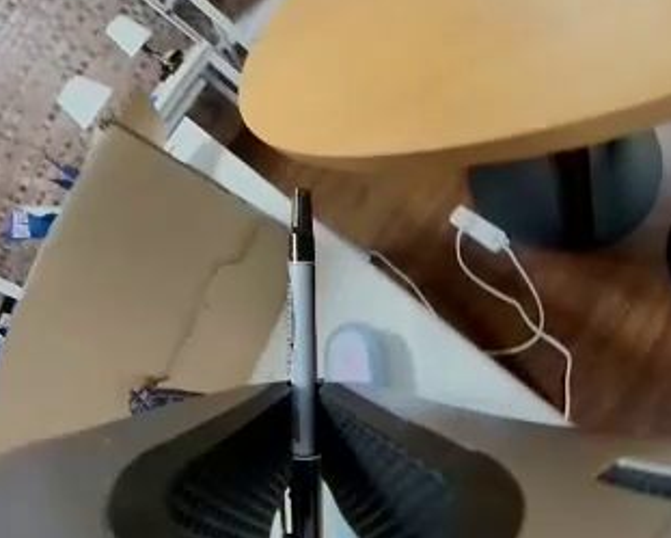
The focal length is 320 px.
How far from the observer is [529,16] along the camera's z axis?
7.19 inches

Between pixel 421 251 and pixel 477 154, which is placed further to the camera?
pixel 421 251

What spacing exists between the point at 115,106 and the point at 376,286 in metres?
2.175

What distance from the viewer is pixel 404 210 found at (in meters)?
1.152

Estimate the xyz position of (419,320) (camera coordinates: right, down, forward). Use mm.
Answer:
(45, 28, 175)

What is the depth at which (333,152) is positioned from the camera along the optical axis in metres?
0.271

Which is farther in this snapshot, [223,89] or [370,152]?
[223,89]

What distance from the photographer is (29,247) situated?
1633mm

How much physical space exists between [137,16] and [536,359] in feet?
8.116

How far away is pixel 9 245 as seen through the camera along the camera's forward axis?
1.546 metres

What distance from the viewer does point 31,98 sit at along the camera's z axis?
48.98 inches

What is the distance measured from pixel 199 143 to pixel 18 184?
2.004 meters

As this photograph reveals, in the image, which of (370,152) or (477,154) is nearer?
(477,154)

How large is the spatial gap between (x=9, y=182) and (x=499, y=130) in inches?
96.82

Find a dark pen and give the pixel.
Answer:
(303, 325)

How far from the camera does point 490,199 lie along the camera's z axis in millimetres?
981

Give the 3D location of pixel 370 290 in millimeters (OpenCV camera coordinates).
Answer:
(21, 13, 195)

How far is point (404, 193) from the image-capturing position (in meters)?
1.179
